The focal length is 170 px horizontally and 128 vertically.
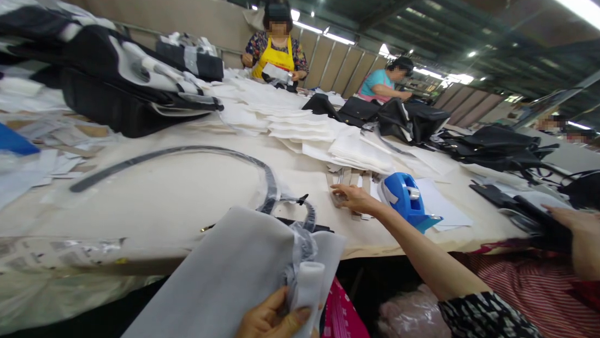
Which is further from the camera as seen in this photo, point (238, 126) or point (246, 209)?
point (238, 126)

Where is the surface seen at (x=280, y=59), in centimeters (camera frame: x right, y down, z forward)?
(-13.7, -111.2, 134.2)

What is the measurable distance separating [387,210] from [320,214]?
158 millimetres

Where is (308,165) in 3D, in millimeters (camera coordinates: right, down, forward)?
(31, -13, 574)

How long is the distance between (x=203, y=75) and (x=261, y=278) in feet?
3.762

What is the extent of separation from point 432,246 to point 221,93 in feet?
3.496

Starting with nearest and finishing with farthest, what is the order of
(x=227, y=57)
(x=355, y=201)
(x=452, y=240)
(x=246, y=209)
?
(x=246, y=209)
(x=355, y=201)
(x=452, y=240)
(x=227, y=57)

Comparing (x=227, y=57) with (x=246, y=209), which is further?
(x=227, y=57)

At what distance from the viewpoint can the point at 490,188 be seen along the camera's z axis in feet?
2.396

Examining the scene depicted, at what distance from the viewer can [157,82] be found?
1.517 ft

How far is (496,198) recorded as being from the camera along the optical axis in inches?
25.55

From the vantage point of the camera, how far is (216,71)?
93.4 cm

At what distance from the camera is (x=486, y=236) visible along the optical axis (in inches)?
18.28

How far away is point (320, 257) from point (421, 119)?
40.36 inches

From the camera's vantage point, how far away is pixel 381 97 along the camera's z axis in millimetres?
1652

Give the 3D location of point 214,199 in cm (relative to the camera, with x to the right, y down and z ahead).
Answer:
(-17.9, 8.7, 38.7)

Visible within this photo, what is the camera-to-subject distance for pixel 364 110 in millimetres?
1105

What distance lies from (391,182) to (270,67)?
1.369 meters

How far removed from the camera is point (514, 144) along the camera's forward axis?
0.916 m

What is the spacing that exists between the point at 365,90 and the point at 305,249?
77.10 inches

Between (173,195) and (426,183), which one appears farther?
(426,183)

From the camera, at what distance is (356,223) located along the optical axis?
0.403m

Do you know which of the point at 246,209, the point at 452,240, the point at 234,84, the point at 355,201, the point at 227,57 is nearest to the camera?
the point at 246,209
